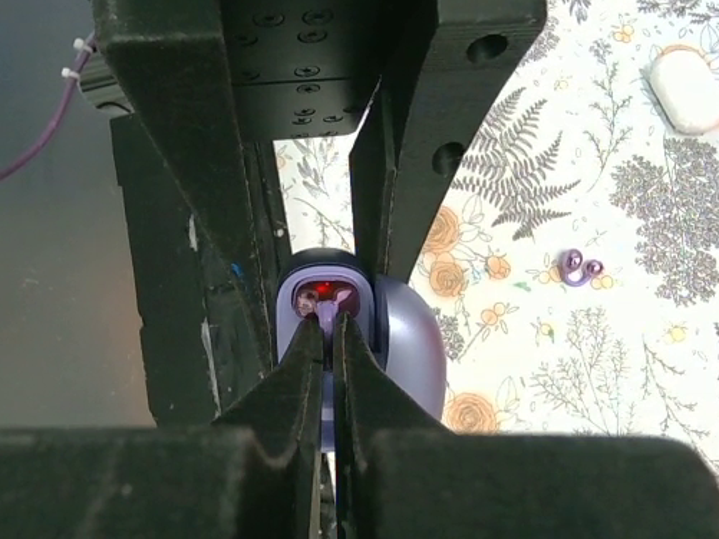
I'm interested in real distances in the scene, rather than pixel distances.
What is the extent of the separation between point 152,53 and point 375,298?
84 mm

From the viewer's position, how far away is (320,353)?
0.117 m

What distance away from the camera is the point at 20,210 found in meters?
0.474

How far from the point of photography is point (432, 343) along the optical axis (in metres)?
0.143

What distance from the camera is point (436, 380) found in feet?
0.476

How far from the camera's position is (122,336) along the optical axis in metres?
0.448

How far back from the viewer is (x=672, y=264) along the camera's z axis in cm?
42.7

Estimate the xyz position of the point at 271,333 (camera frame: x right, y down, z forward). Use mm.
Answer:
(-25, 18, 162)

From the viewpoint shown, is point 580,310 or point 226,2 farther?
point 580,310

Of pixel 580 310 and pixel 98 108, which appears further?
pixel 98 108

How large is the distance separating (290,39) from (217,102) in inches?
1.01

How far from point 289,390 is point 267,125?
0.339 ft

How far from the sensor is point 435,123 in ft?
0.411

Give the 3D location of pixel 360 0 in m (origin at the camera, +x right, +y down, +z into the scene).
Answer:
(0.000, -0.053, 0.109)

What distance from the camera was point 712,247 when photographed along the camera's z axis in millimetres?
428

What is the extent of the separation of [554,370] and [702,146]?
0.689ft

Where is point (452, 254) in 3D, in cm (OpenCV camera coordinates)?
(7.2, -1.2, 44.0)

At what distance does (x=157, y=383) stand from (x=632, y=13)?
48.9 centimetres

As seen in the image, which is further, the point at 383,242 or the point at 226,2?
the point at 383,242

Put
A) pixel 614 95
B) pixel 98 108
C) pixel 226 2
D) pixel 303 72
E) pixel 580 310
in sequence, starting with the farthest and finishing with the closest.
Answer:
pixel 98 108
pixel 614 95
pixel 580 310
pixel 303 72
pixel 226 2

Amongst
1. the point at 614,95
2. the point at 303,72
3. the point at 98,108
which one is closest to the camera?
the point at 303,72

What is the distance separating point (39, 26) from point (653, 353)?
595 millimetres

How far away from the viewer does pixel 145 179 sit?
1.543ft
